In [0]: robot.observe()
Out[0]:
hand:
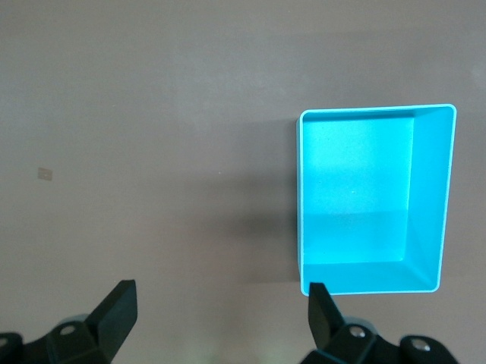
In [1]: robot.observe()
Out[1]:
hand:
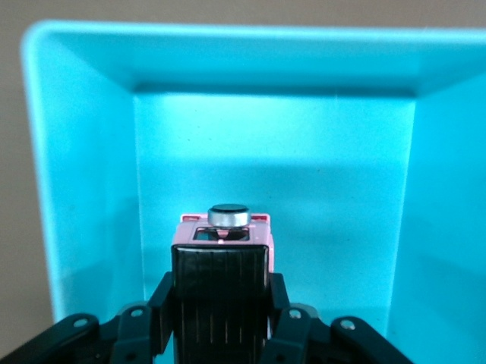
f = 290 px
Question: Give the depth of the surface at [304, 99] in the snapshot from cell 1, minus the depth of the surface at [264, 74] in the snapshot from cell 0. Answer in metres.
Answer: -0.314 metres

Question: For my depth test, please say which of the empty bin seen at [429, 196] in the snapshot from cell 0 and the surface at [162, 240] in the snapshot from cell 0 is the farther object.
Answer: the surface at [162, 240] in the snapshot from cell 0

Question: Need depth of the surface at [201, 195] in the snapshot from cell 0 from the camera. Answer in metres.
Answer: 0.586 metres

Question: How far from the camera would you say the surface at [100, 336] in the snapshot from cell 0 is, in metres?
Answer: 0.114 metres

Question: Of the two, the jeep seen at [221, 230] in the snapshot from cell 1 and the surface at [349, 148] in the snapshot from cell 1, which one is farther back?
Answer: the surface at [349, 148] in the snapshot from cell 1

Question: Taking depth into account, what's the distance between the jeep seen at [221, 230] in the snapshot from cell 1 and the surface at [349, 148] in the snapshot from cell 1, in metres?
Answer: 0.139 metres

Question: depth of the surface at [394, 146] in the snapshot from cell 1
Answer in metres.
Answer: 0.233 metres

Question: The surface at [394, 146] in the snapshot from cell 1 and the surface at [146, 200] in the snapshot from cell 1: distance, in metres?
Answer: 0.203 metres

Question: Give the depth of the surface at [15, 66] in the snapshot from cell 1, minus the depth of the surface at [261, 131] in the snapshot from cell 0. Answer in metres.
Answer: -0.341 metres

